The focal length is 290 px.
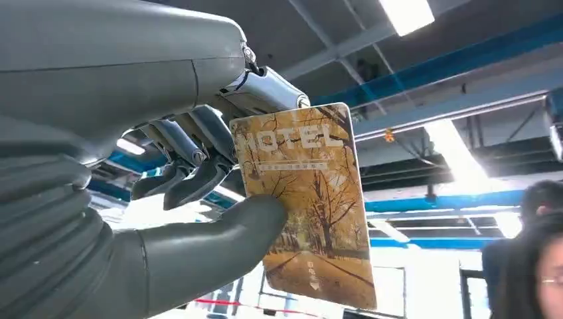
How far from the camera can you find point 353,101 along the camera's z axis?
2784 mm
